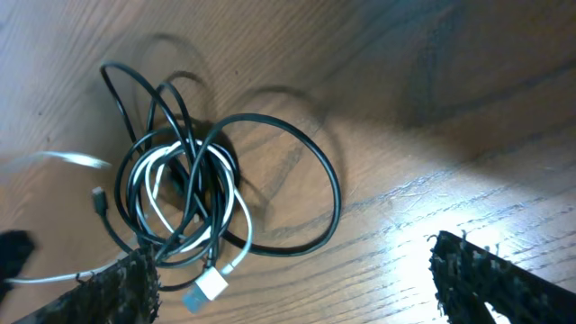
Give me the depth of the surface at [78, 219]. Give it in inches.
About 15.0 in
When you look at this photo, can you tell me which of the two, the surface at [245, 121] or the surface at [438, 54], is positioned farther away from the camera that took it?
The surface at [245, 121]
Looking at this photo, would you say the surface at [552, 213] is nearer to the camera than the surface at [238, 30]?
Yes
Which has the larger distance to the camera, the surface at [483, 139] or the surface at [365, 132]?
The surface at [365, 132]
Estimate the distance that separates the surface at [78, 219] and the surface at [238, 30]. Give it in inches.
About 13.5 in
